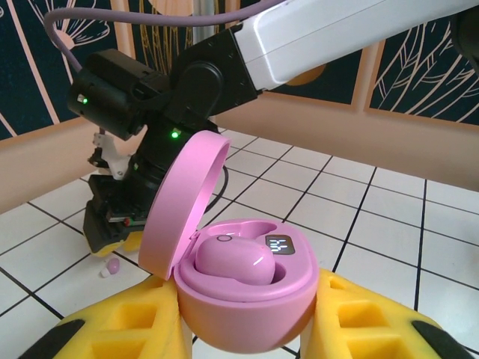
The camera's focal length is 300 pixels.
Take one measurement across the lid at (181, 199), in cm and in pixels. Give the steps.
Physical size ~ 3.8 cm
Edges: (148, 270), (213, 133)
Size in the image = sqrt((213 - 148)**2 + (270 - 133)**2) = 152 px
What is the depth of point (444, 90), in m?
0.598
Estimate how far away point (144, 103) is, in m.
0.263
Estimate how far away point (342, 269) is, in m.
0.398
